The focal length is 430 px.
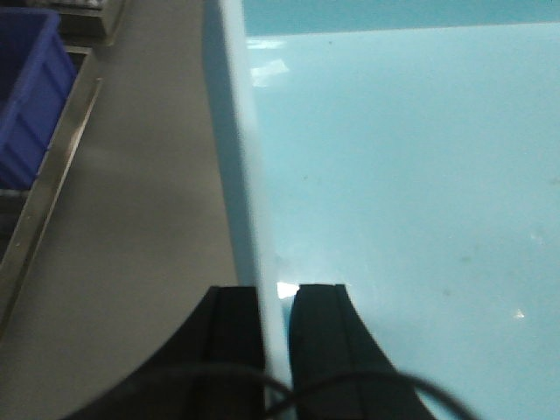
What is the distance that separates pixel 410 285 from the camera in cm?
19.2

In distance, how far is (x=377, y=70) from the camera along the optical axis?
0.21 meters

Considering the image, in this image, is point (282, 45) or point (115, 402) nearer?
point (115, 402)

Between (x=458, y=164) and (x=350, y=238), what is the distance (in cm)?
6.5

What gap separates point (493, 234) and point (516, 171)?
0.114ft

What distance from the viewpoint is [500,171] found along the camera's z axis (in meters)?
0.21

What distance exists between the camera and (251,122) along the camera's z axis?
116 millimetres

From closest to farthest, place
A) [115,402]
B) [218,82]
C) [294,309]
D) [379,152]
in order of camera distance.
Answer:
[115,402] < [294,309] < [218,82] < [379,152]

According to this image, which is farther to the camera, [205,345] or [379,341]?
[379,341]

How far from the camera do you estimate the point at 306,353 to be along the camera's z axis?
0.266ft

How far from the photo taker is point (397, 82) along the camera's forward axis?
21.4cm

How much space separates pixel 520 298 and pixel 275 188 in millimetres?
121

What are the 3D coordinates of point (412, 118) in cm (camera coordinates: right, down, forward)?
(6.9, -3.5, 21.0)

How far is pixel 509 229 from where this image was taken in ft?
0.67

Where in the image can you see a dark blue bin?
(27, 87)

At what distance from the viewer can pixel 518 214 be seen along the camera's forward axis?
0.677ft

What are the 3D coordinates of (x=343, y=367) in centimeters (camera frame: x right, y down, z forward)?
(1.3, 3.1, 7.7)

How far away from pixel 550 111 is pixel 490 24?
0.06 metres

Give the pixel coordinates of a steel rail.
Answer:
[49,188]

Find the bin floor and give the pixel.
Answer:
(402, 192)
